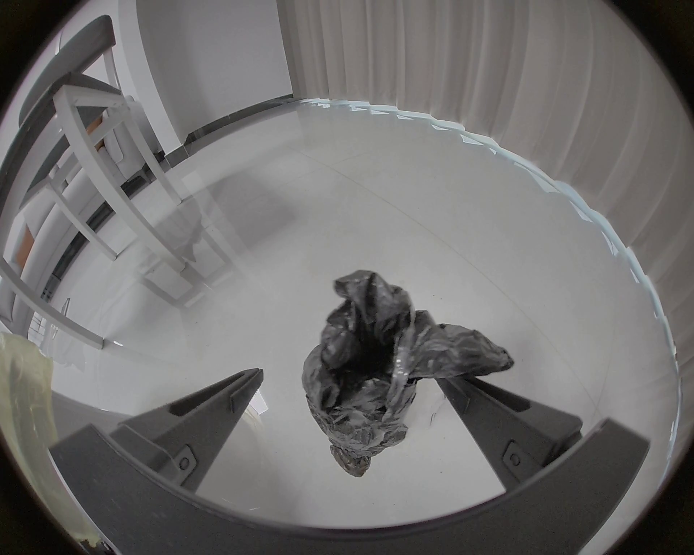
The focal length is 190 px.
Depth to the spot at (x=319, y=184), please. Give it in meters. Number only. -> 0.417
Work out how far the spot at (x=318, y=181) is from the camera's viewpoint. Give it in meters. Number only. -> 0.424
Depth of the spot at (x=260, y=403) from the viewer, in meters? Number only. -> 0.185
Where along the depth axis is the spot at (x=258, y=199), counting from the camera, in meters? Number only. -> 0.408
